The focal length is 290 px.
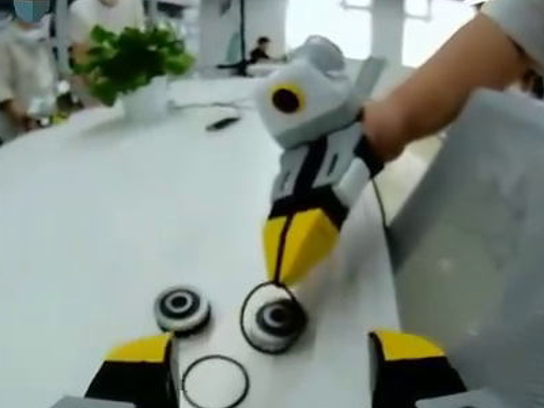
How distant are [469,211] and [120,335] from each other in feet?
1.009

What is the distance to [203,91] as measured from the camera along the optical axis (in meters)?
1.213

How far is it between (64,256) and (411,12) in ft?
16.983

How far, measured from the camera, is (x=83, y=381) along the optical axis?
0.141 metres

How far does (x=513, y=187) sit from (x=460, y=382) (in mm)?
178

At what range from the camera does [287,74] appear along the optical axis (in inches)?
8.24

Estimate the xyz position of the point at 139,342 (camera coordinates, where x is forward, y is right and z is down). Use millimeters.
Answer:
(92, -50, 52)

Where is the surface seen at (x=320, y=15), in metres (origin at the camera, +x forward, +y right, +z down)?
(3.892, 0.782, -3.025)

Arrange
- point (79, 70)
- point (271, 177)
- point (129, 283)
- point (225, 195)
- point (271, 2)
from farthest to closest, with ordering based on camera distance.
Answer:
1. point (271, 2)
2. point (79, 70)
3. point (271, 177)
4. point (225, 195)
5. point (129, 283)

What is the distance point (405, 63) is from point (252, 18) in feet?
8.565

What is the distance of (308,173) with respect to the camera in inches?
8.94

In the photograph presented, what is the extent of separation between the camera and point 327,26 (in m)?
3.938

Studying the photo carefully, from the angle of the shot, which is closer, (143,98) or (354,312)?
(354,312)

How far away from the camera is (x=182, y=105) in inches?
37.19

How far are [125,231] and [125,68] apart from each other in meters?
0.572

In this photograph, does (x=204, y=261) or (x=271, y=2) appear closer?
(x=204, y=261)

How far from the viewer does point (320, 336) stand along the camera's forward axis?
19.3 centimetres

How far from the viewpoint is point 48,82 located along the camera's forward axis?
0.906m

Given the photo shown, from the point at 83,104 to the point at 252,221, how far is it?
1.347 metres

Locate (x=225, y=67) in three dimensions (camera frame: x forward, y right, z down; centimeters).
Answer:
(194.1, -34.4, -100.6)

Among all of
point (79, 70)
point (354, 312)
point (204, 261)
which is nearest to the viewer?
point (354, 312)

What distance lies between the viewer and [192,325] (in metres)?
0.183

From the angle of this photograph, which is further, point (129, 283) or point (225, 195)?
point (225, 195)
